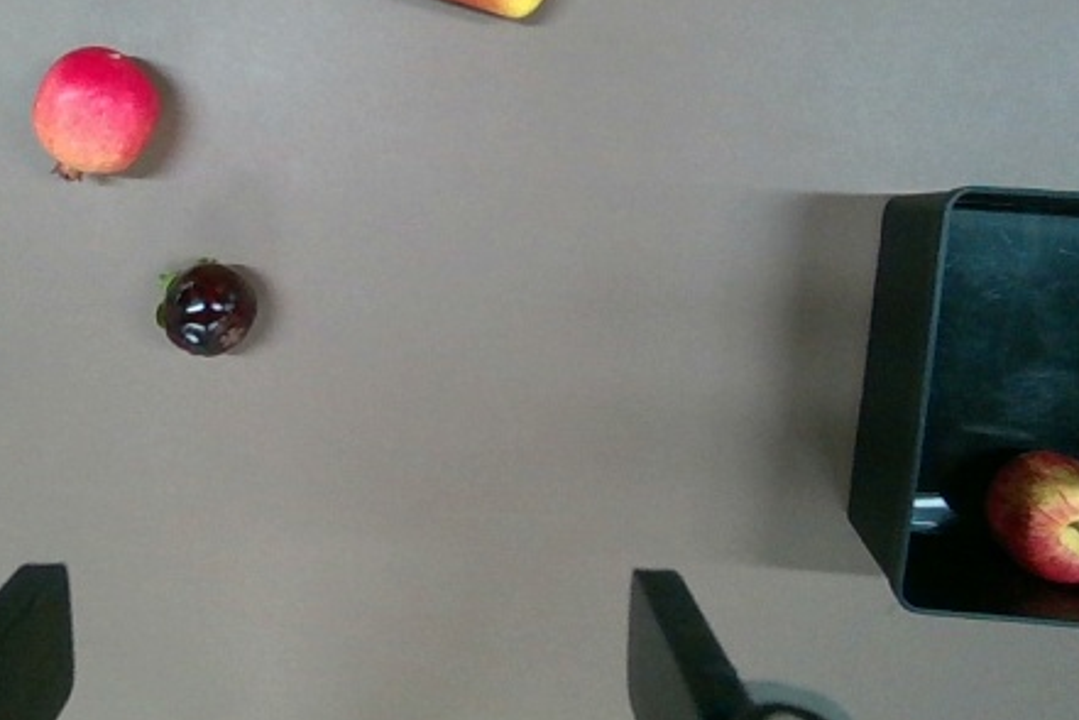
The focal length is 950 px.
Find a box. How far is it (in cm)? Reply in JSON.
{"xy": [1006, 287], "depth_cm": 60.1}
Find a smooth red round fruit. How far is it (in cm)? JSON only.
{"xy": [99, 104], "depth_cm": 57.2}
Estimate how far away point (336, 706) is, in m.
0.676
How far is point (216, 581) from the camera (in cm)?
67.3
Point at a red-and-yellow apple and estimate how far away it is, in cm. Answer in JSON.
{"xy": [1063, 520], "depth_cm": 54.2}
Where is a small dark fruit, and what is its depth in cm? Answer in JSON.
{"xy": [209, 304], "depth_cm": 59.9}
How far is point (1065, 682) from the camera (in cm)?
63.1
